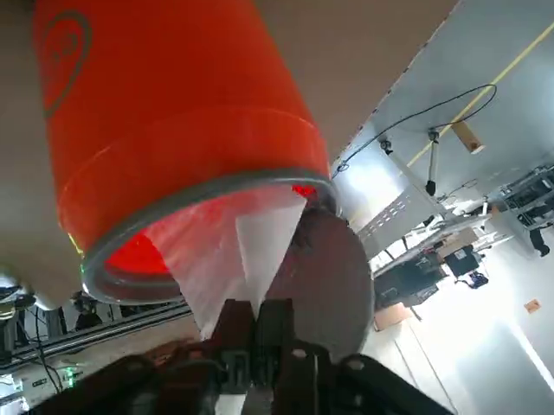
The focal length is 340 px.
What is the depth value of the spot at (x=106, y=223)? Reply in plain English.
Maybe 15 cm.
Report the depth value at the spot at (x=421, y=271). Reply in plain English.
Approximately 245 cm.
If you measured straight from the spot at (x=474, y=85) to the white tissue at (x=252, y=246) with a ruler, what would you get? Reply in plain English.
Roughly 247 cm.
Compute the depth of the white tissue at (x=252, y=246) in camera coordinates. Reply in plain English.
I'd estimate 16 cm.
